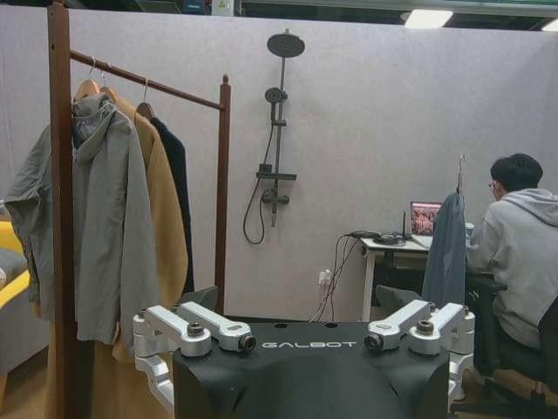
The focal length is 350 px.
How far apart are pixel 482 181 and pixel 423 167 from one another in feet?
1.41

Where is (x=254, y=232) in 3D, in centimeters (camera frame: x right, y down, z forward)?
(-18.7, 13.1, 244.5)

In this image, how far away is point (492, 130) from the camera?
2.35 metres

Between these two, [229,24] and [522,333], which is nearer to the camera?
[522,333]

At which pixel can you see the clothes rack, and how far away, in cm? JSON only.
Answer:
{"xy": [58, 217], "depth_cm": 87.1}

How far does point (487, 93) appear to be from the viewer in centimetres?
233.0

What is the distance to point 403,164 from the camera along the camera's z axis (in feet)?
7.83

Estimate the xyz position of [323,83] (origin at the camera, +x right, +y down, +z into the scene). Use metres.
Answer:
(0.295, -0.890, 2.340)

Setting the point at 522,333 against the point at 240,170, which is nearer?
the point at 522,333

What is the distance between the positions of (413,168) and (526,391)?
4.630 feet

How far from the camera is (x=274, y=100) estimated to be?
218.7 cm

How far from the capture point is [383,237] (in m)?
2.12

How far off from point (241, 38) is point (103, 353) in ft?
6.83

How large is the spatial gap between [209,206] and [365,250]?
1121 millimetres

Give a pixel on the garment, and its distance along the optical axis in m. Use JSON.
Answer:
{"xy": [446, 252], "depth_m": 1.572}

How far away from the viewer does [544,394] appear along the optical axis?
1.60 meters

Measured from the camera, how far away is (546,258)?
1.33 metres

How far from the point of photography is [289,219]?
2.44 m
